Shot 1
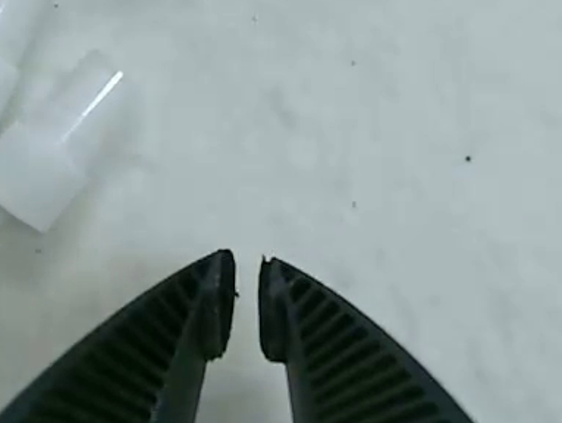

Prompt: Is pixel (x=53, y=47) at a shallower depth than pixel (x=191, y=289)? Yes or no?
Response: no

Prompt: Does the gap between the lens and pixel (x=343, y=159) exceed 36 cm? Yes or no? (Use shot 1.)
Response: no

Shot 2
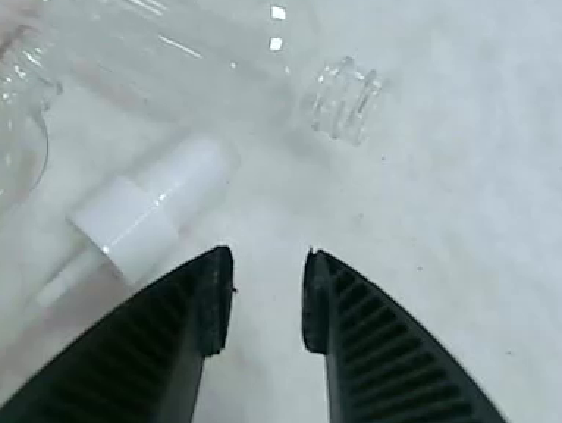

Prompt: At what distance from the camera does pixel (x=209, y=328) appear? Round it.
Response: ~13 cm

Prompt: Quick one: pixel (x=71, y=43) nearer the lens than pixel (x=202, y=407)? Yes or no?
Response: no

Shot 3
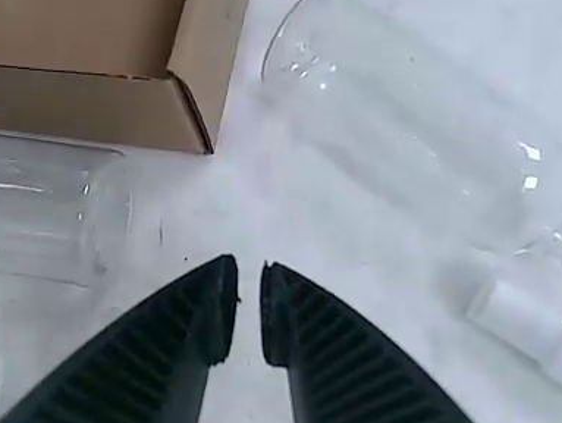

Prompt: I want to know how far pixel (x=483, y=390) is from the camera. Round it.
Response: ~19 cm

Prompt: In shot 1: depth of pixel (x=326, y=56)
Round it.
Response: ~17 cm

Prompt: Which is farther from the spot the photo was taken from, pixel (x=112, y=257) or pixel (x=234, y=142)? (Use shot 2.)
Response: pixel (x=234, y=142)

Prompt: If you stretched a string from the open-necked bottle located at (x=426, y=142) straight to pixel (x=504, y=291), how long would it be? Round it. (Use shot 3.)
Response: ~5 cm

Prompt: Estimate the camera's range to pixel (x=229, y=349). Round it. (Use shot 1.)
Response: ~16 cm

